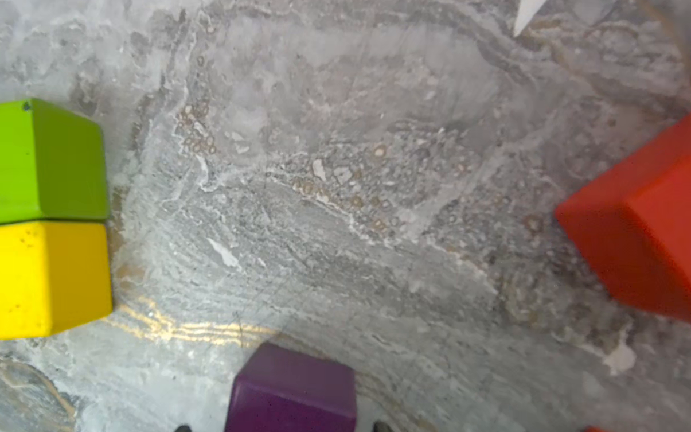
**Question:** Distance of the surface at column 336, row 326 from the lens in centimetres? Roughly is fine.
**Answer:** 11 centimeters

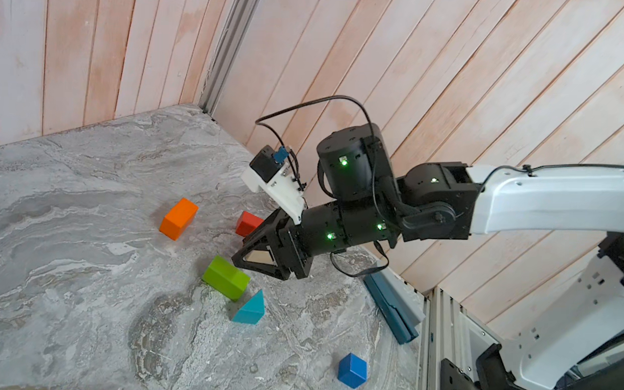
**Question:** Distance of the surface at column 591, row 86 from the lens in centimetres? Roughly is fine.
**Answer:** 63 centimeters

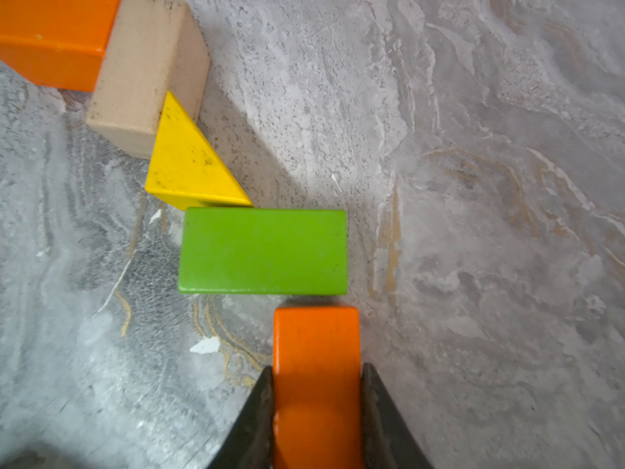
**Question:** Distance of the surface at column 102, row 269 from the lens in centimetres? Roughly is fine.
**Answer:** 12 centimeters

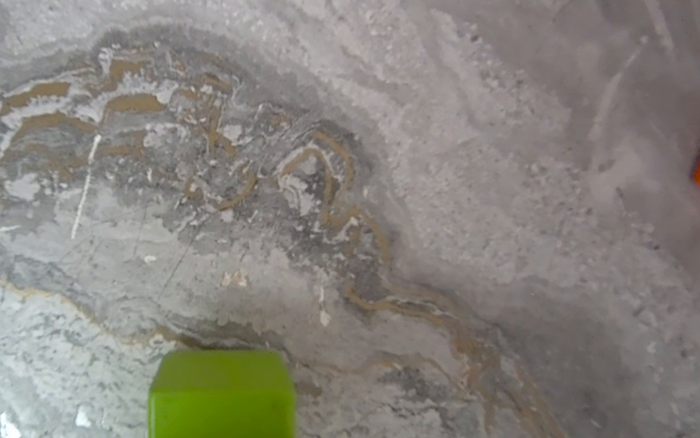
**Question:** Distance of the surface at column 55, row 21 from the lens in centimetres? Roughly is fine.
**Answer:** 10 centimeters

